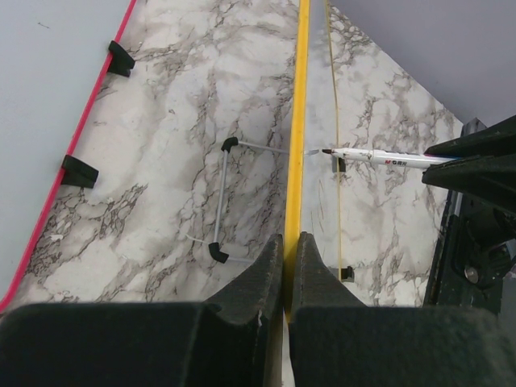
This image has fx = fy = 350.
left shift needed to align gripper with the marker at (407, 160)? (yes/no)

No.

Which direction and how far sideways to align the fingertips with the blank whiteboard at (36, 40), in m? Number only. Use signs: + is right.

-0.217

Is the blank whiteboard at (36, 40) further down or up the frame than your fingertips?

Up.

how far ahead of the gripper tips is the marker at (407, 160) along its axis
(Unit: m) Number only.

0.095

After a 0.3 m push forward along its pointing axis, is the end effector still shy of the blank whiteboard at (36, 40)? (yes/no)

No.

